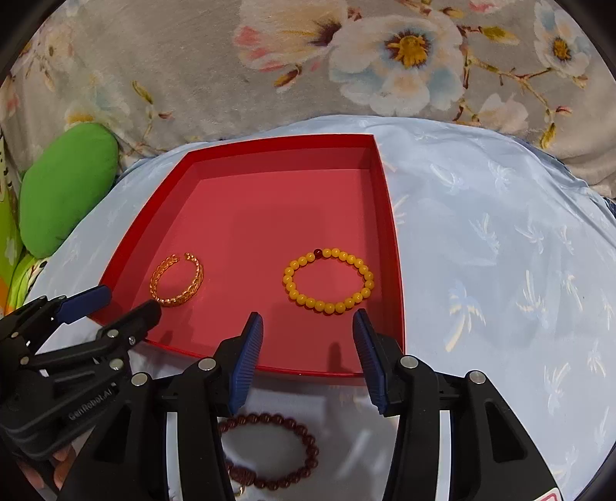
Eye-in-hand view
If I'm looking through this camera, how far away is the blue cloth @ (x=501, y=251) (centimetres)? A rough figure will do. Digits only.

18

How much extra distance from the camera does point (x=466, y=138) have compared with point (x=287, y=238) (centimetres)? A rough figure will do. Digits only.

4

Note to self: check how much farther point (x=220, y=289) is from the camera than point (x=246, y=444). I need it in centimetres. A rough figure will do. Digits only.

8

